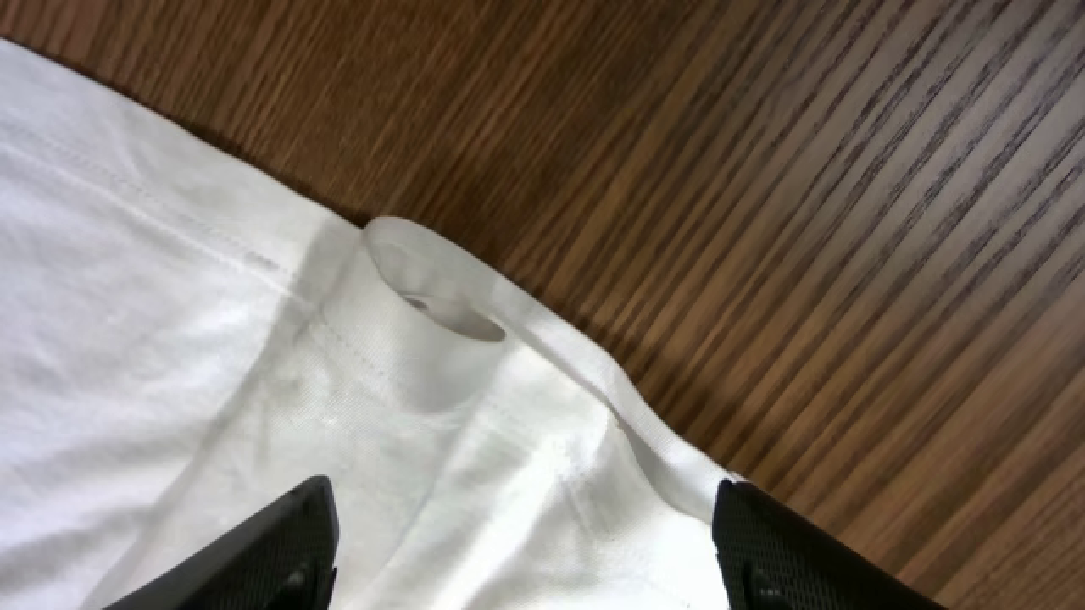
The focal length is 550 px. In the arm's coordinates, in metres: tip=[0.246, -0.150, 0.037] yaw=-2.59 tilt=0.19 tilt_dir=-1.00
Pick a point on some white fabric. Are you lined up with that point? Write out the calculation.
White fabric: pixel (228, 363)
Where the gripper would land: (538, 394)
Gap right in the picture ≈ -0.082 m
Gap up in the picture ≈ 0.007 m
Picture right, in the arm's axes = (cos(yaw), sin(yaw)) = (cos(-2.59), sin(-2.59)) = (-0.852, -0.524)
Picture up, in the arm's axes = (-sin(yaw), cos(yaw)) = (0.524, -0.852)
Move = gap right * picture right + gap up * picture up = -0.082 * (-0.852, -0.524) + 0.007 * (0.524, -0.852) = (0.074, 0.037) m
Target = tip + move = (0.246, -0.150) + (0.074, 0.037) = (0.320, -0.113) m
Length of the move = sqrt(0.074^2 + 0.037^2) = 0.083 m
Lined up (within 0.02 m)? 0.083 >= 0.02, so no
